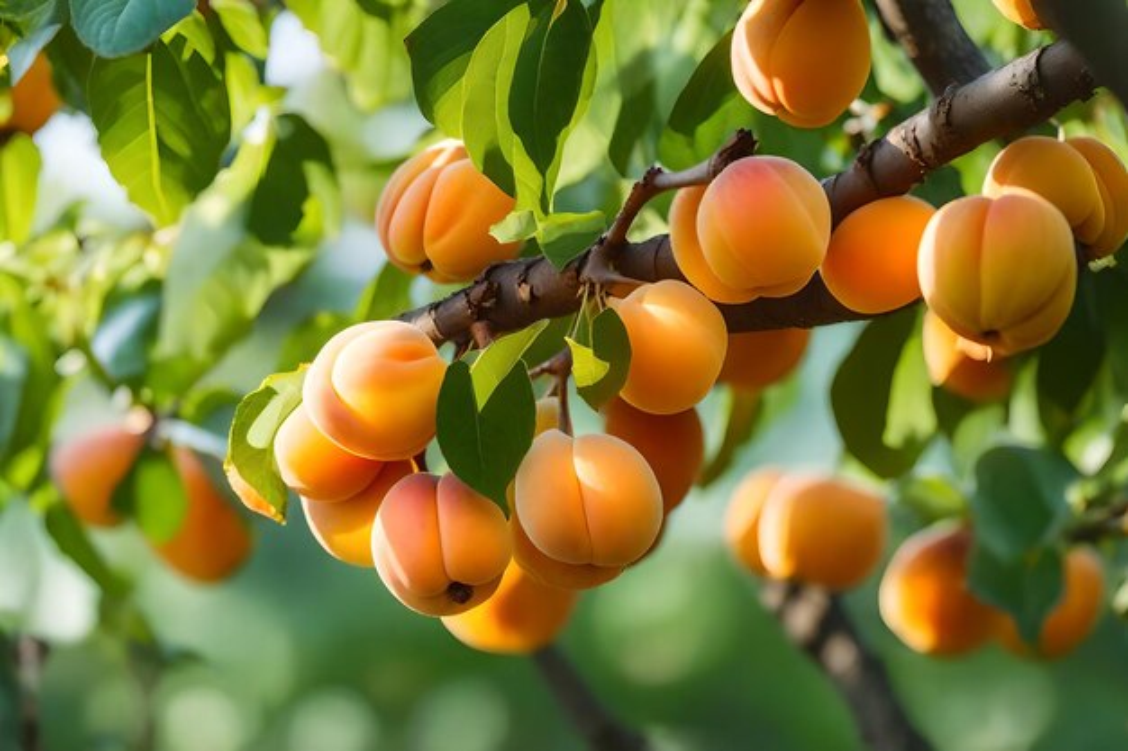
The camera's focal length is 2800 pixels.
Input: I want to know how far the spot at pixel (986, 485) is from the green leaf at (161, 125). Tell me briefly.
Output: Around 39.2 centimeters, point to point.
Input: how far away is the apricot at (999, 269) from the spot at pixel (800, 44)
Tell me briefly.
Output: About 10.9 centimeters.
Input: quick check: the green leaf at (161, 125) or the apricot at (999, 269) closer to cam? Tell me briefly.
Output: The apricot is nearer the lens.
Input: Give an estimate of the distance between the spot at pixel (200, 402) and the spot at pixel (94, 501). Tell me briefly.
Output: My estimate is 15.8 centimeters.
Input: distance from camera to the spot at pixel (94, 501)? Tell me briefly.
Output: About 134.5 centimeters from the camera.
Input: How far does the camera sit from the spot at pixel (200, 402)? Tell me briefly.
Output: The camera is 121.2 centimeters from the spot at pixel (200, 402).
